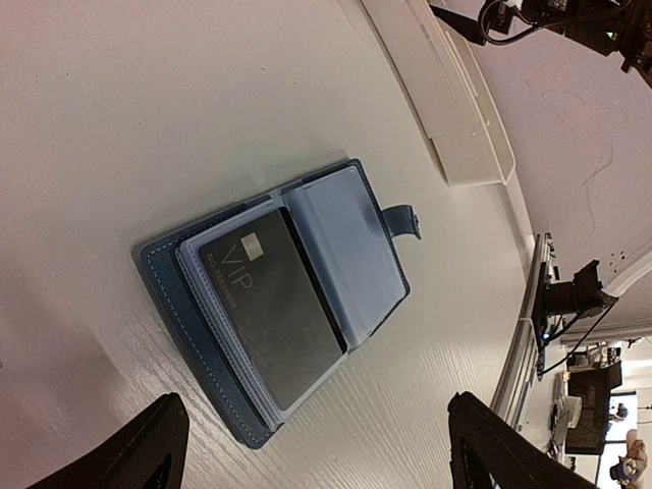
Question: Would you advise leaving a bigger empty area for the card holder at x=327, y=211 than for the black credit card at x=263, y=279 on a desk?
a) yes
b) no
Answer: a

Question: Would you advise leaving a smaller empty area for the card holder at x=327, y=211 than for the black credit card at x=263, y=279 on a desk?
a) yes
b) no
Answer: b

